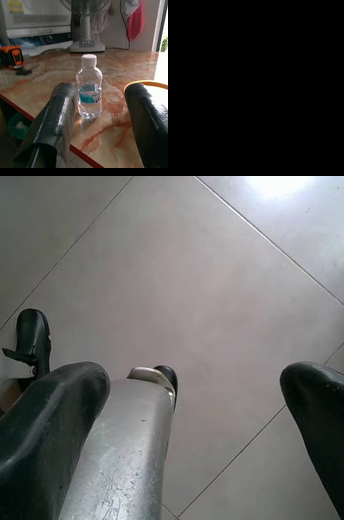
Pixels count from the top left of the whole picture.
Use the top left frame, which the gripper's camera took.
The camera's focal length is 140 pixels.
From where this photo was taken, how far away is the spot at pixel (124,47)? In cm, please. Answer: about 104.4cm
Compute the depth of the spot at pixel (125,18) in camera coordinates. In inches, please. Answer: about 36.9in
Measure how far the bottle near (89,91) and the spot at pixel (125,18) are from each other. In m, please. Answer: about 0.849m
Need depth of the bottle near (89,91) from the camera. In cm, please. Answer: about 27.8cm
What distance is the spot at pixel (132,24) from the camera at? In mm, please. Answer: about 935mm
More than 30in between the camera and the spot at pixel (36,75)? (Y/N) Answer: N
